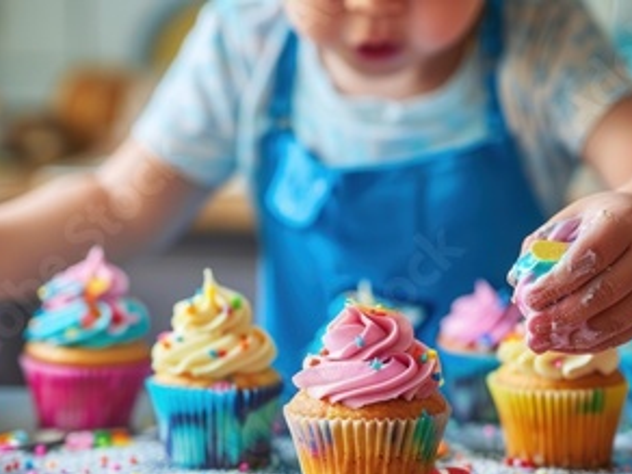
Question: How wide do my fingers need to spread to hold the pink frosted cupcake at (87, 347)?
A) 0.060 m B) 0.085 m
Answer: A

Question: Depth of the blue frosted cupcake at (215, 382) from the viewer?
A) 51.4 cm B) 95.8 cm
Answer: B

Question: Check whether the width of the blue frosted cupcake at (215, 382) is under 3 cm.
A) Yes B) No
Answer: B

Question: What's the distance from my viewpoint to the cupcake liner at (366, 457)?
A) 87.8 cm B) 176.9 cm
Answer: A

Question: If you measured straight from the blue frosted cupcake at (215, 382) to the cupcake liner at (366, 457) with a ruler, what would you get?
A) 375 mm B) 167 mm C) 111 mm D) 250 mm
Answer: C

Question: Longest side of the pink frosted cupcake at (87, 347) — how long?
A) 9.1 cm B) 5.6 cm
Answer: A

